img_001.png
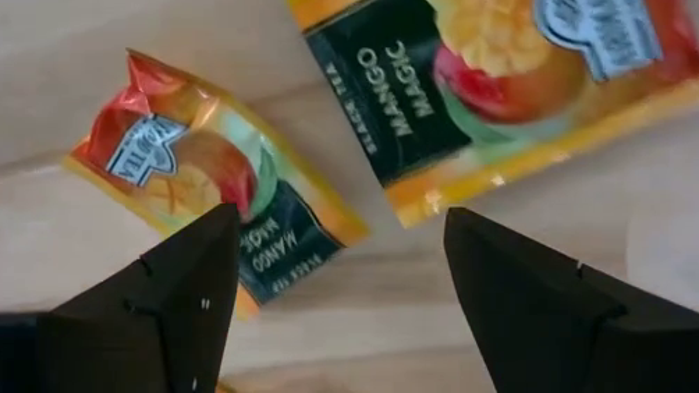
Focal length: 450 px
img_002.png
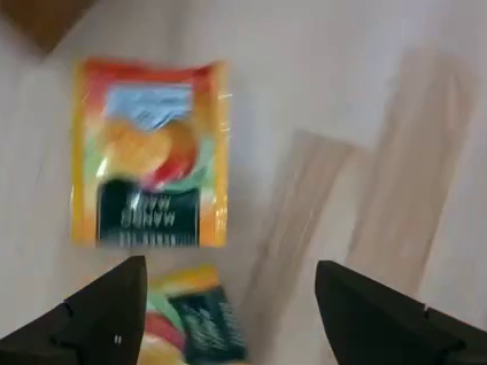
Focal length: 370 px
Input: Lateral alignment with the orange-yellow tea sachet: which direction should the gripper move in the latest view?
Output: Left.
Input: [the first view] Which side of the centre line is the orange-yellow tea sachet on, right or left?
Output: Left.
